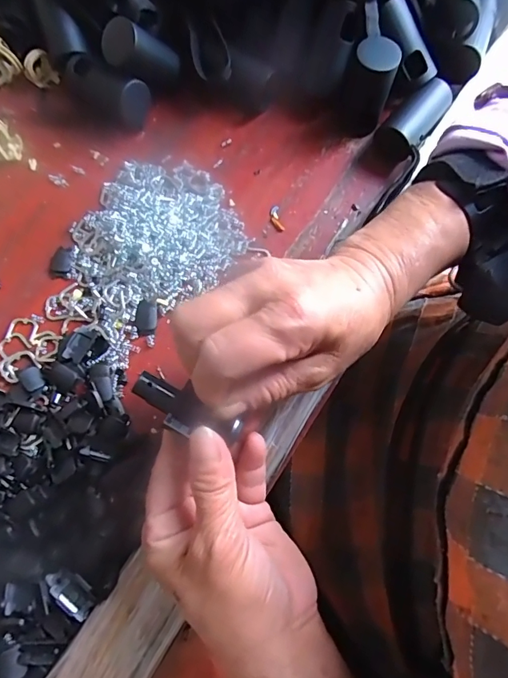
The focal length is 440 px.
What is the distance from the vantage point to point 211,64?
34.7 centimetres

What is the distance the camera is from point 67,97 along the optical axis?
35.7cm

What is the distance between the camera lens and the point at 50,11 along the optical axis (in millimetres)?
336

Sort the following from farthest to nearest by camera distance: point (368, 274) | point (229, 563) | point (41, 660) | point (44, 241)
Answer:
point (44, 241) → point (41, 660) → point (368, 274) → point (229, 563)

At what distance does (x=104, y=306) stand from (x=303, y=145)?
19.8 centimetres

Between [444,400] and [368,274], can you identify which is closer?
[368,274]

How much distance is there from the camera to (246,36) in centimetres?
34.3

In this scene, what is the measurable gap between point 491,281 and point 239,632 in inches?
8.12

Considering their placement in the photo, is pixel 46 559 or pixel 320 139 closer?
pixel 46 559

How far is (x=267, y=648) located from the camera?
17.8 cm

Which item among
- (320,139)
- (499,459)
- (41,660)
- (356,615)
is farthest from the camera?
(320,139)

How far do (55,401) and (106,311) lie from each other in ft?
0.218

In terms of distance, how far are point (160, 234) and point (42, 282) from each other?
0.090 meters

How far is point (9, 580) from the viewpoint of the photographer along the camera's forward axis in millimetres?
243

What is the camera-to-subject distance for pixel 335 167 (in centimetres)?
34.8

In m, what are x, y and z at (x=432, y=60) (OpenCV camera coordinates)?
(0.132, -0.207, 0.330)

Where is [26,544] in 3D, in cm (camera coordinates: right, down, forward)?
(-12.7, 11.5, 24.8)

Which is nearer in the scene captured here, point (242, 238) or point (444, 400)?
point (444, 400)

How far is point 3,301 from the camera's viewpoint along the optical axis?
30.8cm

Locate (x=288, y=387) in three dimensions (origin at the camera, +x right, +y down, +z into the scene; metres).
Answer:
(0.016, 0.022, 0.203)

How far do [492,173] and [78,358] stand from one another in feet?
0.859

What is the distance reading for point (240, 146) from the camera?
1.150 ft

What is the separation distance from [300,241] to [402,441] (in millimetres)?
156
